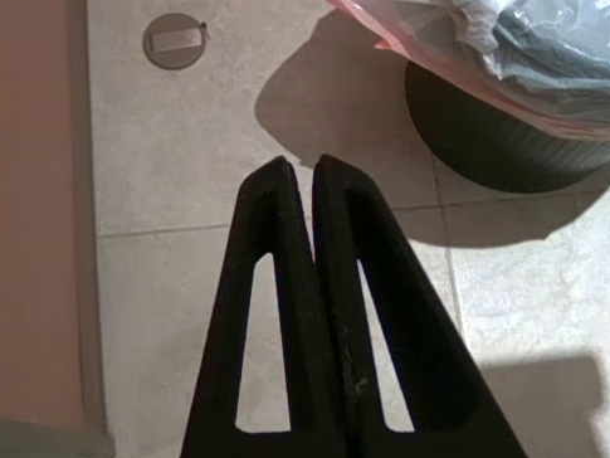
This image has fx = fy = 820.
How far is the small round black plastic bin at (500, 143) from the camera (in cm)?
68.7
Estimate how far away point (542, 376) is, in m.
0.669
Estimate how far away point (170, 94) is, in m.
0.759
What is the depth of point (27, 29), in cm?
54.5
